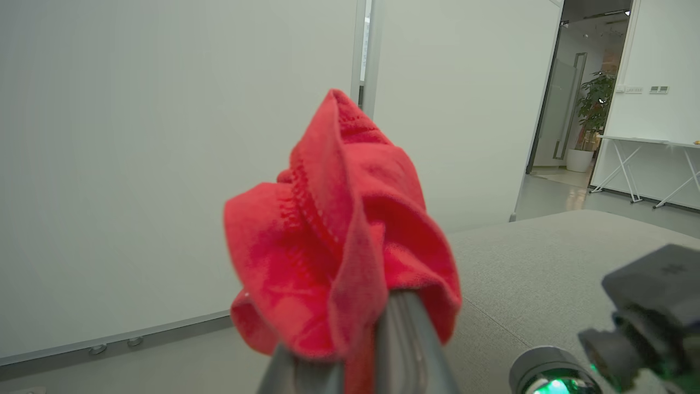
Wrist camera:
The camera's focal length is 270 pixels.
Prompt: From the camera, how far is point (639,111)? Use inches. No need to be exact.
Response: 105 inches

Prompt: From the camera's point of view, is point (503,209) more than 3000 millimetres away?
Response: No

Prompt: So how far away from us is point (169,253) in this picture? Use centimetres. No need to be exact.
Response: 65 centimetres

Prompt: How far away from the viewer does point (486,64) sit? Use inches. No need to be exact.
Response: 40 inches

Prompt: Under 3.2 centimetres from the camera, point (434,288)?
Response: No

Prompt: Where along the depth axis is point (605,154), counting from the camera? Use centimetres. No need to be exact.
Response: 304 centimetres

